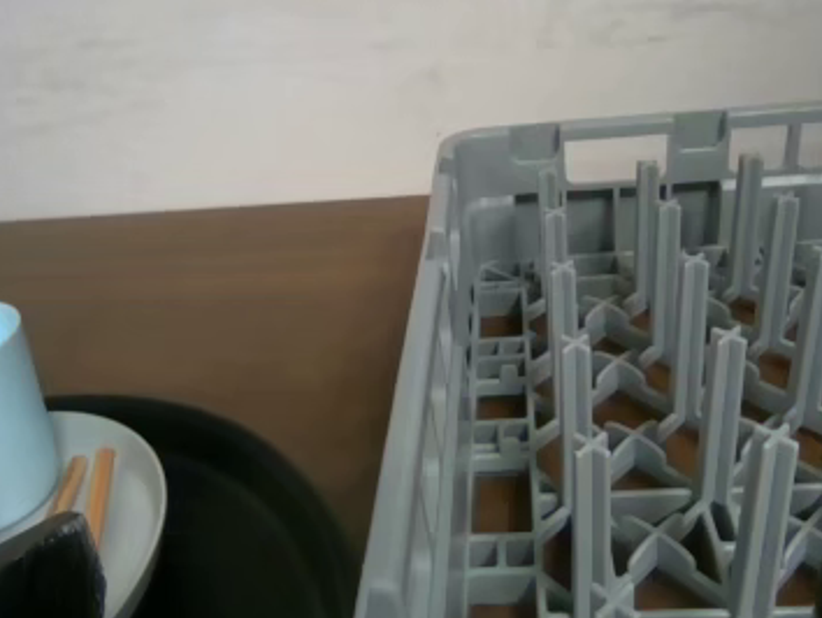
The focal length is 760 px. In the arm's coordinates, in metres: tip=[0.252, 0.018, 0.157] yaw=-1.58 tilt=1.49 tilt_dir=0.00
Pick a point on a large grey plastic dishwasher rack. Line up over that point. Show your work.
Large grey plastic dishwasher rack: pixel (765, 447)
Spot straight below the gripper: below the picture
Error right in the picture ≈ 0.078 m
Error up in the picture ≈ 0.094 m
Picture right, in the arm's axes = (cos(yaw), sin(yaw)) = (cos(-1.58), sin(-1.58)) = (-0.009, -1.000)
Picture up, in the arm's axes = (-sin(yaw), cos(yaw)) = (1.000, -0.009)
Move = error right × picture right + error up × picture up = 0.078 × (-0.009, -1.000) + 0.094 × (1.000, -0.009) = (0.093, -0.079) m
New position = tip + move = (0.252, 0.018) + (0.093, -0.079) = (0.345, -0.061) m
Length of the move = √(0.093² + (-0.079)²) = 0.122 m
Lined up to begin with (within 0.02 m)? 0.122 ≥ 0.02, so no
